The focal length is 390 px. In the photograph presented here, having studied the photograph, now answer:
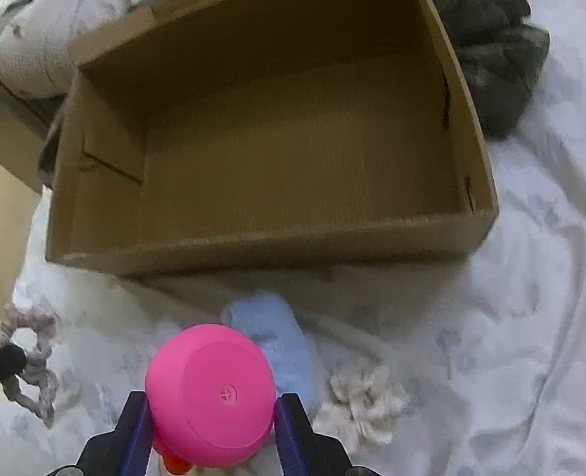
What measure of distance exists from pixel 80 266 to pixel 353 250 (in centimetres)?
19.4

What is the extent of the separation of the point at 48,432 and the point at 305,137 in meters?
0.33

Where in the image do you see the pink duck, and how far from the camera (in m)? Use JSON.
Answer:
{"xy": [209, 395], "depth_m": 0.099}

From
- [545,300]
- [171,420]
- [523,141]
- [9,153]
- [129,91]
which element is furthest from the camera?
[9,153]

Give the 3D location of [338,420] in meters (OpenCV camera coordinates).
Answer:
(0.026, 0.090, 0.179)

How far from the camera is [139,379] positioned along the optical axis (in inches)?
10.25

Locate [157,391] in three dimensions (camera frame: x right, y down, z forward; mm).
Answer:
(-36, 41, 95)

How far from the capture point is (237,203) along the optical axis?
31.0 centimetres

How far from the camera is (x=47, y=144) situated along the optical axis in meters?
0.36

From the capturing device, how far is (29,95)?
51.1 cm

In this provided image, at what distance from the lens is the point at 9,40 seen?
44.2cm

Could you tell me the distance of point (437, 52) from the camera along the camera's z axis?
0.689 feet

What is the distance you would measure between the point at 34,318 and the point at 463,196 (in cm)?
26.9

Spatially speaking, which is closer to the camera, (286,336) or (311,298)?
(286,336)

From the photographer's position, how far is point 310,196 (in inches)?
11.51

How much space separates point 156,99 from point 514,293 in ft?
1.13

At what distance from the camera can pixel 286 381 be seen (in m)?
0.19

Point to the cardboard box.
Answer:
[270, 247]

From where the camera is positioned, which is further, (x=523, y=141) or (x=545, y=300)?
(x=523, y=141)
